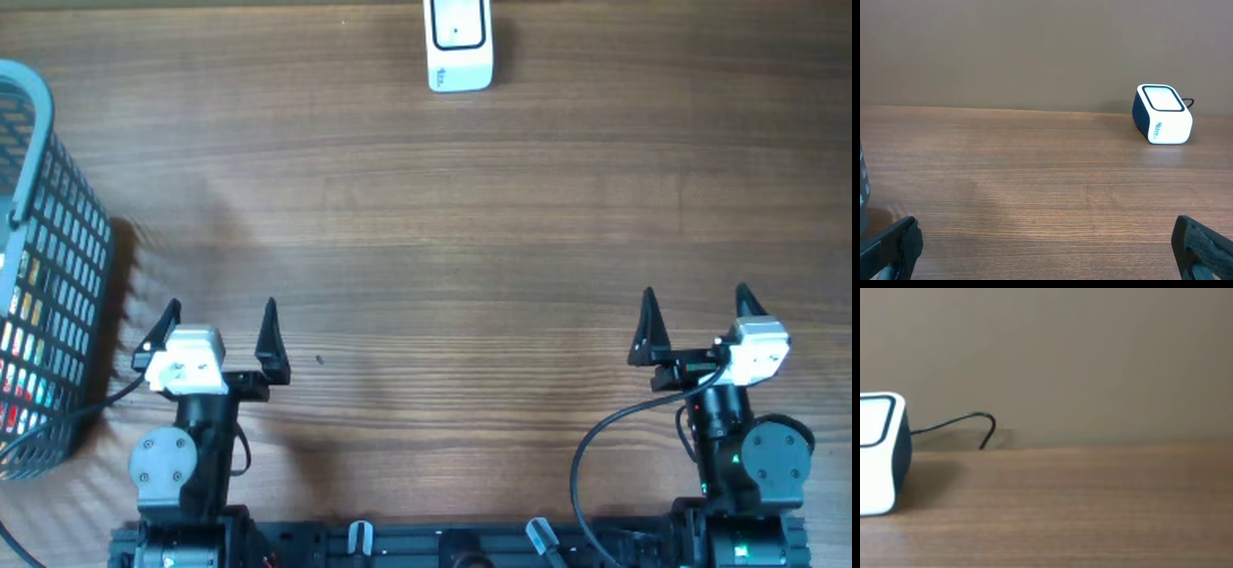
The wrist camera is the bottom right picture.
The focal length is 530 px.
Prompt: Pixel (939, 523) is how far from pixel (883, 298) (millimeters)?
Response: Just about 267 millimeters.

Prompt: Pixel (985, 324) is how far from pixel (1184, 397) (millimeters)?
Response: Just about 241 millimeters.

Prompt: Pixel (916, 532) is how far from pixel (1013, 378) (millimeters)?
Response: Just about 222 millimeters.

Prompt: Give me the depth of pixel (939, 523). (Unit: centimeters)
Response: Close to 49.4 centimeters.

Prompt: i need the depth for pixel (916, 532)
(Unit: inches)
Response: 19.0 inches or so.

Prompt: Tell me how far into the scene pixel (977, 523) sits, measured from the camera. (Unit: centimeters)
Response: I'd estimate 49.0 centimeters.

